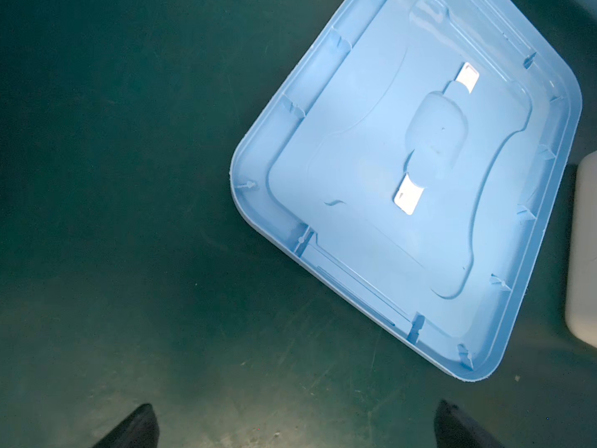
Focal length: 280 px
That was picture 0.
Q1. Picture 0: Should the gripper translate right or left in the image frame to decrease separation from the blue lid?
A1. Right.

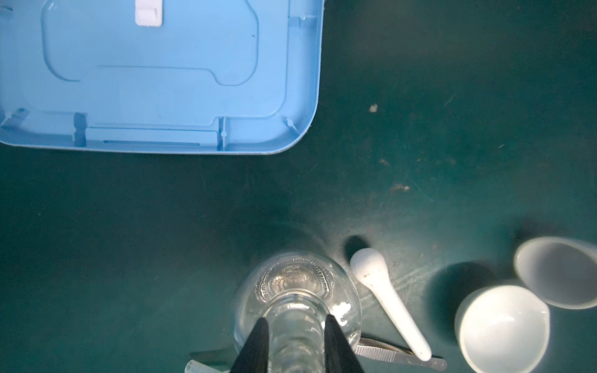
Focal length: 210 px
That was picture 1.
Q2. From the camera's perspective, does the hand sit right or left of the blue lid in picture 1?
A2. Right.

